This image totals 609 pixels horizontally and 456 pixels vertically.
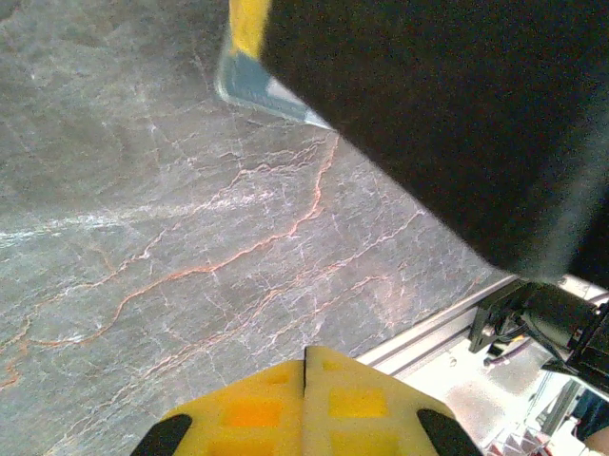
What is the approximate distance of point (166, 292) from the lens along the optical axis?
0.154 metres

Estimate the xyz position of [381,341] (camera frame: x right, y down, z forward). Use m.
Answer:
(0.062, 0.085, 0.283)

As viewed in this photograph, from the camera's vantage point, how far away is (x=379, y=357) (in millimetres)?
293

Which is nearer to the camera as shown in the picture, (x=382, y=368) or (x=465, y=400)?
(x=382, y=368)

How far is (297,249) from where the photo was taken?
18.9 centimetres

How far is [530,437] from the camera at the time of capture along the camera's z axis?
67.0 centimetres

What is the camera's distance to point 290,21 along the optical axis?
0.121 feet

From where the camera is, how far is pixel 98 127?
11.5cm

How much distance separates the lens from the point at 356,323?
25.1 cm

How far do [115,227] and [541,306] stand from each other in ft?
1.428

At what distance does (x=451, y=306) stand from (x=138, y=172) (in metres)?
0.295

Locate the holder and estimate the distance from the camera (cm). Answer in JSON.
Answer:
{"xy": [249, 84], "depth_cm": 13.0}

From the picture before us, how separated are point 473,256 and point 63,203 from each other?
0.301 meters

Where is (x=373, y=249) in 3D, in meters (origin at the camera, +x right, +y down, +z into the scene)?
(0.045, 0.012, 0.227)

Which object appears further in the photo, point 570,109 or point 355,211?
point 355,211

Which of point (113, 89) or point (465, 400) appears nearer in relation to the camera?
point (113, 89)

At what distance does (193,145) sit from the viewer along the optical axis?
13.5 centimetres
